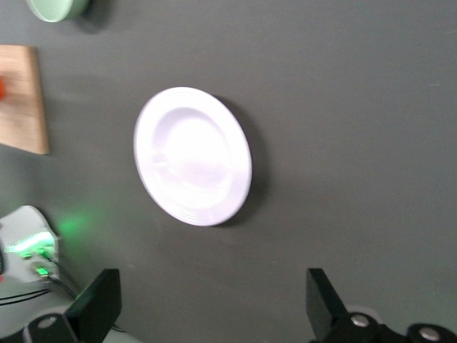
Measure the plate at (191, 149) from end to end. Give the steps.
Physical size ≈ 21.7 cm
Endpoints: (161, 93), (224, 220)
Size in the image = sqrt((224 - 161)^2 + (220 - 93)^2) = 142 px
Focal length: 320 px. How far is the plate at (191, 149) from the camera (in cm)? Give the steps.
Depth = focal length * physical size / size in the image = 320 * 21.7 / 142 = 48.9 cm
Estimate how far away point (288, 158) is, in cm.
44.5
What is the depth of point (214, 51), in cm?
46.1
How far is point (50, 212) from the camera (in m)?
0.811
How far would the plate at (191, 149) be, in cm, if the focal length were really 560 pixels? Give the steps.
Depth = focal length * physical size / size in the image = 560 * 21.7 / 142 = 85.6 cm
